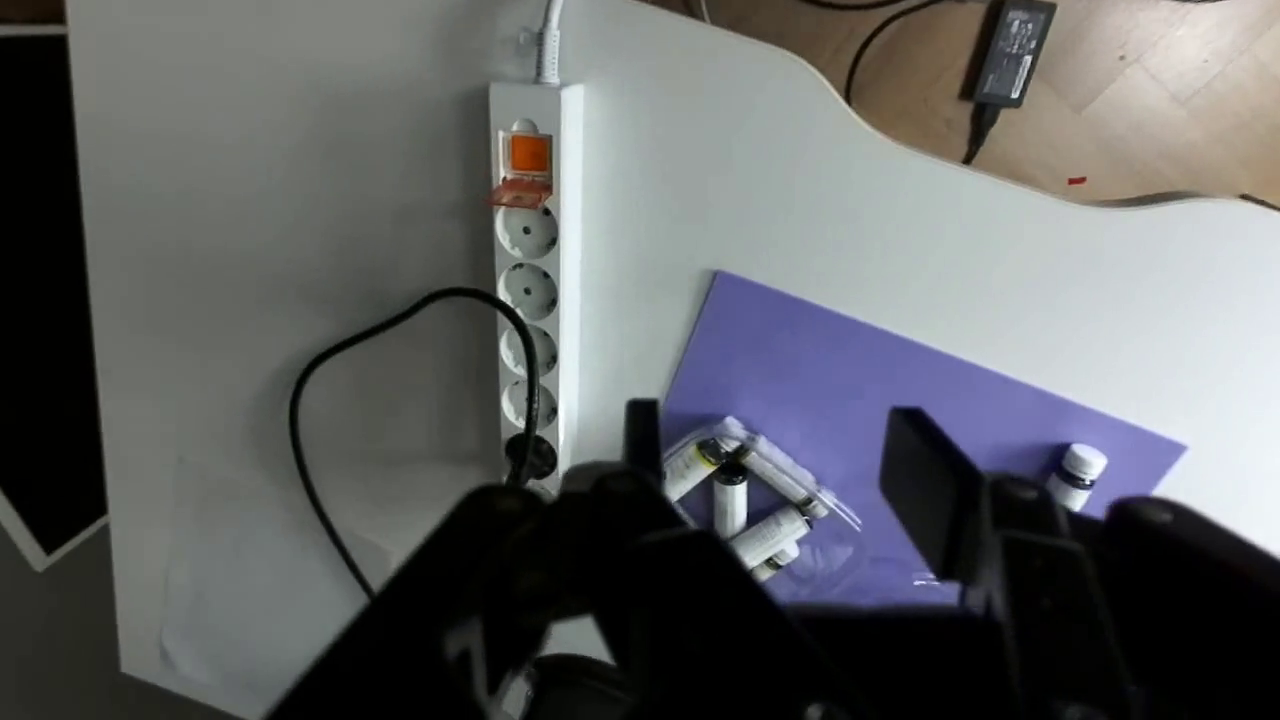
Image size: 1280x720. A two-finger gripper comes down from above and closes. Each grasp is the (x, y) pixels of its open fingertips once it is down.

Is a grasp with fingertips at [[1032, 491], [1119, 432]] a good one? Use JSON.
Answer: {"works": true}

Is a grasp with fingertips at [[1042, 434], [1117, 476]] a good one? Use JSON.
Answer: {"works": true}

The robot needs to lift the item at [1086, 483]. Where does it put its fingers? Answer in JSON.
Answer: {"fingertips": [[1039, 457], [1105, 475]]}

